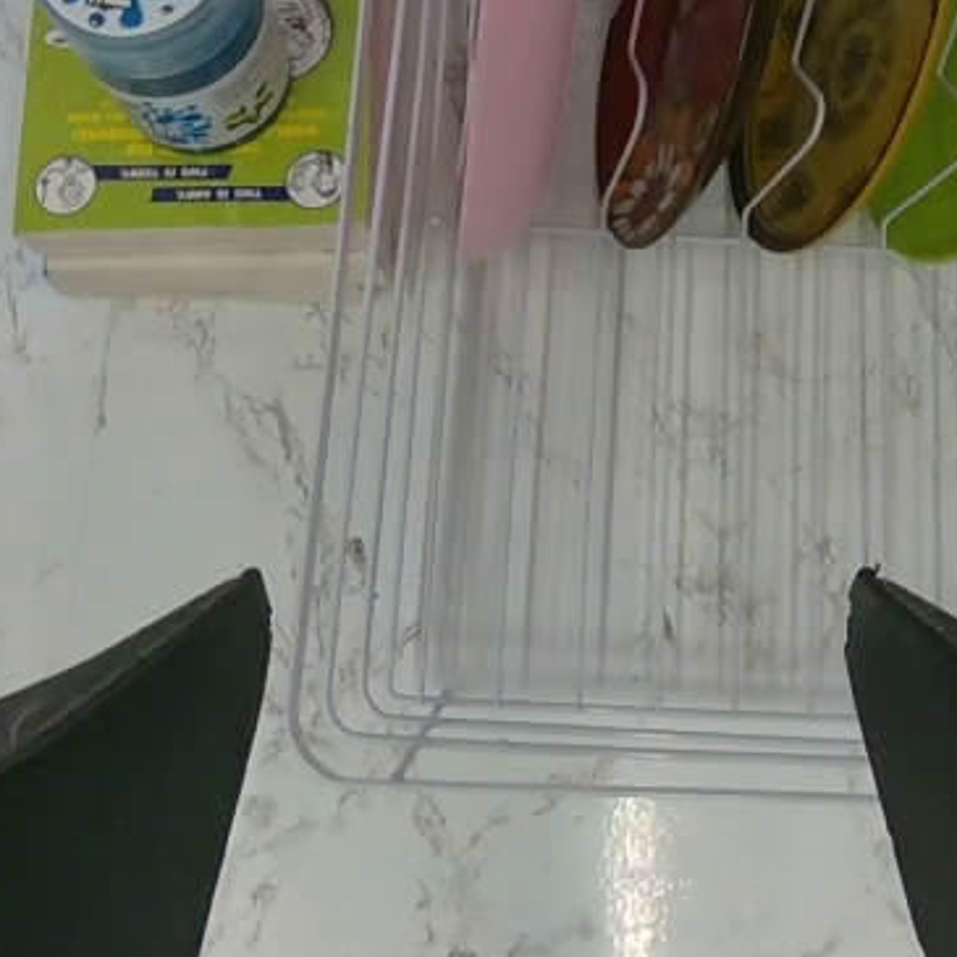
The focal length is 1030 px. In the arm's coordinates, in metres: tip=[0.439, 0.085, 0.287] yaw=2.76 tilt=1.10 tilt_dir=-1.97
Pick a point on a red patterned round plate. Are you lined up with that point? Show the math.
Red patterned round plate: at (683, 27)
Going straight down, the gripper lands at: (542, 668)
Gap right in the image ~ 0.051 m
Gap up in the image ~ 0.224 m
Image right, in the arm's axes = (cos(yaw), sin(yaw)) = (cos(2.76), sin(2.76)) = (-0.928, 0.372)
Image up, in the arm's axes = (-sin(yaw), cos(yaw)) = (-0.372, -0.928)
Move = gap right * image right + gap up * image up = 0.051 * (-0.928, 0.372) + 0.224 * (-0.372, -0.928) = (-0.131, -0.189) m
Goal = tip + move = (0.439, 0.085) + (-0.131, -0.189) = (0.308, -0.104) m
Length of the move = sqrt((-0.131)**2 + (-0.189)**2) = 0.230 m
Lined up (within 0.02 m)? 0.230 >= 0.02, so no
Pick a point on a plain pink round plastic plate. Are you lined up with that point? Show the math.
Plain pink round plastic plate: at (533, 40)
Going straight down, the gripper lands at: (542, 668)
Gap right in the image ~ -0.003 m
Gap up in the image ~ 0.167 m
Image right, in the arm's axes = (cos(yaw), sin(yaw)) = (cos(2.76), sin(2.76)) = (-0.928, 0.372)
Image up, in the arm's axes = (-sin(yaw), cos(yaw)) = (-0.372, -0.928)
Move = gap right * image right + gap up * image up = -0.003 * (-0.928, 0.372) + 0.167 * (-0.372, -0.928) = (-0.059, -0.156) m
Goal = tip + move = (0.439, 0.085) + (-0.059, -0.156) = (0.380, -0.071) m
Length of the move = sqrt((-0.059)**2 + (-0.156)**2) = 0.167 m
Lined up (within 0.02 m)? 0.167 >= 0.02, so no
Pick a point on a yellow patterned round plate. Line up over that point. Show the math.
Yellow patterned round plate: at (856, 27)
Going straight down, the gripper lands at: (542, 668)
Gap right in the image ~ 0.119 m
Gap up in the image ~ 0.234 m
Image right, in the arm's axes = (cos(yaw), sin(yaw)) = (cos(2.76), sin(2.76)) = (-0.928, 0.372)
Image up, in the arm's axes = (-sin(yaw), cos(yaw)) = (-0.372, -0.928)
Move = gap right * image right + gap up * image up = 0.119 * (-0.928, 0.372) + 0.234 * (-0.372, -0.928) = (-0.197, -0.173) m
Goal = tip + move = (0.439, 0.085) + (-0.197, -0.173) = (0.242, -0.088) m
Length of the move = sqrt((-0.197)**2 + (-0.173)**2) = 0.262 m
Lined up to begin with (within 0.02 m)? 0.262 >= 0.02, so no
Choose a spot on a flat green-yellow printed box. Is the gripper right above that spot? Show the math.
Flat green-yellow printed box: at (90, 127)
Going straight down, the gripper lands at: (542, 668)
Gap right in the image ~ -0.167 m
Gap up in the image ~ 0.194 m
Image right, in the arm's axes = (cos(yaw), sin(yaw)) = (cos(2.76), sin(2.76)) = (-0.928, 0.372)
Image up, in the arm's axes = (-sin(yaw), cos(yaw)) = (-0.372, -0.928)
Move = gap right * image right + gap up * image up = -0.167 * (-0.928, 0.372) + 0.194 * (-0.372, -0.928) = (0.083, -0.242) m
Goal = tip + move = (0.439, 0.085) + (0.083, -0.242) = (0.522, -0.157) m
Length of the move = sqrt(0.083**2 + (-0.242)**2) = 0.256 m
Lined up (within 0.02 m)? 0.256 >= 0.02, so no
